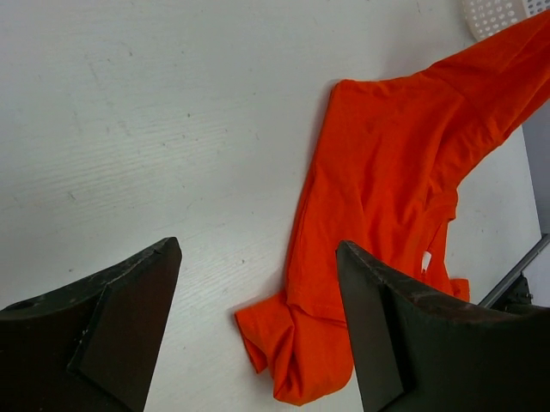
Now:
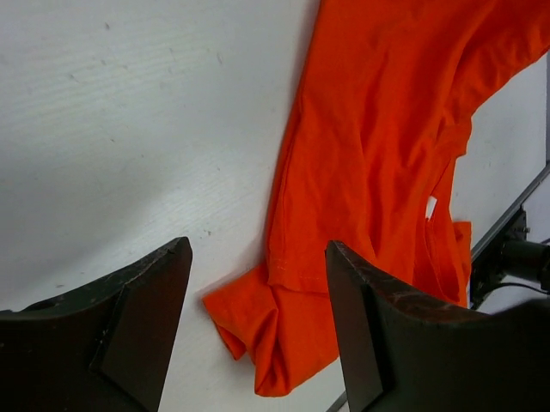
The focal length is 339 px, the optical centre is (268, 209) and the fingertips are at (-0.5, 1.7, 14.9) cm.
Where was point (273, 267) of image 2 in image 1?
[291, 290]
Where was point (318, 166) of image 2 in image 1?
[327, 217]
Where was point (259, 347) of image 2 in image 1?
[278, 358]
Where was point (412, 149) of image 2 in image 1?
[405, 210]
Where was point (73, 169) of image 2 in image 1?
[156, 204]
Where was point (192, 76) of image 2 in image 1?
[238, 147]
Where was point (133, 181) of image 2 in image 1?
[193, 216]
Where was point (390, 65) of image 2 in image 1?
[383, 146]
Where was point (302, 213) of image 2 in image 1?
[314, 252]
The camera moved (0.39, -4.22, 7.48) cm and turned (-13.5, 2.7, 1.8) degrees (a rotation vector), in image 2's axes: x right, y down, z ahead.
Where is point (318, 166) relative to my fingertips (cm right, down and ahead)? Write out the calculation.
Match in image 1: (327, 217)
Lens distortion: small
Corrected for the turn = (327, 217) rotated by (13.5, -2.7, -1.8) degrees = (311, 135)
Shift in y = 135 − 166 = -31 px
Pixels from centre = 135 − 209 = -74 px
Depth = (focal length × move down − pixels from centre × move ahead) ÷ shift = (339 × (-4.22) − (-74) × 7.48) ÷ (-31) = (-1430.58 − (-553.52)) ÷ (-31) = -877.06 ÷ (-31) = 28.3 cm
Right of the camera = (x − centre x) × depth ÷ focal length = (318 − 268) × 28.3 ÷ 339 = 4.2 cm
Down from the camera = (y − centre y) × depth ÷ focal length = (166 − 209) × 28.3 ÷ 339 = -3.6 cm
Offset = (right, down, depth) − fingertips = (4.2, -3.6, 28.3) − (-0.5, 1.7, 14.9) = (4.7, -5.3, 13.4) cm
Is that point where the fingertips would close? no
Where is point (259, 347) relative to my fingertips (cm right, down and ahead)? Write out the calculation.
Match in image 1: (278, 358)
Lens distortion: small
Corrected for the turn = (278, 358) rotated by (13.5, -2.7, -1.8) degrees = (265, 270)
Shift in y = 270 − 347 = -77 px
Pixels from centre = 270 − 209 = 61 px
Depth = (focal length × move down − pixels from centre × move ahead) ÷ shift = (339 × (-4.22) − 61 × 7.48) ÷ (-77) = (-1430.58 − 456.28) ÷ (-77) = -1886.86 ÷ (-77) = 24.5 cm
Right of the camera = (x − centre x) × depth ÷ focal length = (259 − 268) × 24.5 ÷ 339 = -0.7 cm
Down from the camera = (y − centre y) × depth ÷ focal length = (347 − 209) × 24.5 ÷ 339 = 10.0 cm
Offset = (right, down, depth) − fingertips = (-0.7, 10.0, 24.5) − (-0.5, 1.7, 14.9) = (-0.2, 8.3, 9.6) cm
Is that point where the fingertips would close? no
